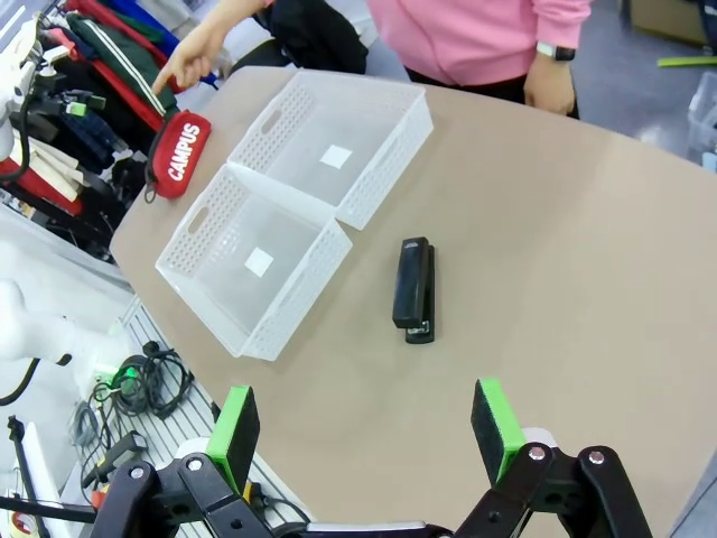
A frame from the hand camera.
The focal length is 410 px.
> What's the distance to the surface at (505, 348) from the camera position?
~15.9 in.
> What's the distance to the black stapler at (415, 289) from the camera position?
~16.6 in.
> What's the distance to the surface at (361, 498) from the camera position?
~15.9 in.
> What's the distance to the surface at (83, 418) from the camera position?
~36.1 in.
> What's the distance to the surface at (361, 25) from the camera position?
~96.3 in.
> What's the distance to the surface at (333, 55) from the camera position?
~74.6 in.
